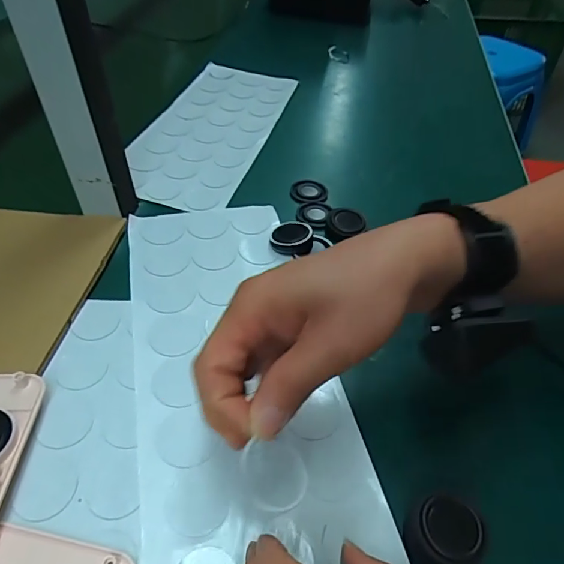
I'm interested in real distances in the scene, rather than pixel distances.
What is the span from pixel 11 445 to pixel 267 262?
0.234m

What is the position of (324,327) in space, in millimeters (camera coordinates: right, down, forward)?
(20, 22, 218)

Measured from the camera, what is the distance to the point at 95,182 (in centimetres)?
39.7

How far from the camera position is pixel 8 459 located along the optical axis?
262 millimetres

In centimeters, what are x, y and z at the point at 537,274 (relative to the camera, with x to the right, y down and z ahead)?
(14.9, -0.4, 26.8)

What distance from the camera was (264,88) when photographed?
2.119 ft

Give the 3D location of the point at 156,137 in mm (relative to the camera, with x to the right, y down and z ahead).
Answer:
(-148, -169, 538)

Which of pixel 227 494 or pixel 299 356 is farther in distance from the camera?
pixel 227 494

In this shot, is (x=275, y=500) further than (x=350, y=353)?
Yes

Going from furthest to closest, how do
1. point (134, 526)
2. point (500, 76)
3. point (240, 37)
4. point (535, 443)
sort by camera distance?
point (500, 76) → point (240, 37) → point (535, 443) → point (134, 526)

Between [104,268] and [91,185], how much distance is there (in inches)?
3.06

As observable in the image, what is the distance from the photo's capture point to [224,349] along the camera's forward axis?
222mm

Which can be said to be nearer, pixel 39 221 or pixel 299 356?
pixel 299 356

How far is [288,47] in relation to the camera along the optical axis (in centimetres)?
86.7

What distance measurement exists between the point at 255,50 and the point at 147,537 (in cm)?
84.5

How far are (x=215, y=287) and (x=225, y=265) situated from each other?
1.14 inches

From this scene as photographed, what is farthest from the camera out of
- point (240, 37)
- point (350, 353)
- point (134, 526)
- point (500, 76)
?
point (500, 76)

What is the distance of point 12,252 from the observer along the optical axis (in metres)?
0.398

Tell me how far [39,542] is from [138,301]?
0.174 meters

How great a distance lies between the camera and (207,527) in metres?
0.260

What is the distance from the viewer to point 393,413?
343 millimetres

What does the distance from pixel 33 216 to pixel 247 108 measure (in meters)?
0.308

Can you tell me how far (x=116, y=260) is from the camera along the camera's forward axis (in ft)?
1.292
